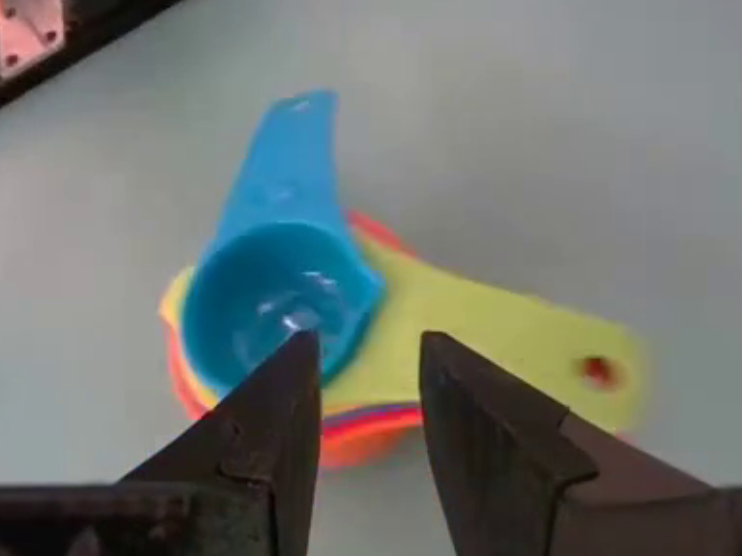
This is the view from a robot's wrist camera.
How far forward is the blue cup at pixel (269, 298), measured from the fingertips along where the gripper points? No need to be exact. 9 cm.
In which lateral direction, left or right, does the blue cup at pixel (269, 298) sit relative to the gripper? Left.
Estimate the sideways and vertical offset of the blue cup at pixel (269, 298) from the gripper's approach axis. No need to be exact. Left by 3 cm / down by 3 cm.
